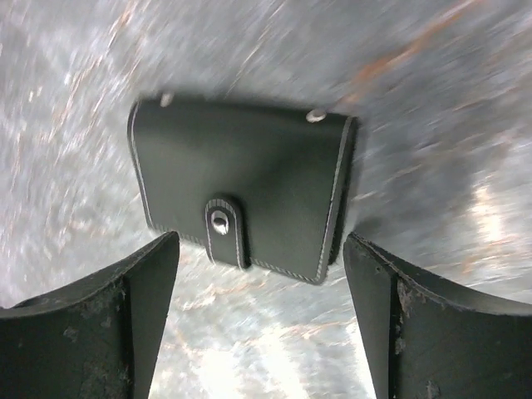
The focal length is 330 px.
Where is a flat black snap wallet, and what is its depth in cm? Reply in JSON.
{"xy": [241, 195], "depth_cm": 15.3}
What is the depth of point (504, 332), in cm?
5.1
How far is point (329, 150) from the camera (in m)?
0.130
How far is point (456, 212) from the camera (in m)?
0.129
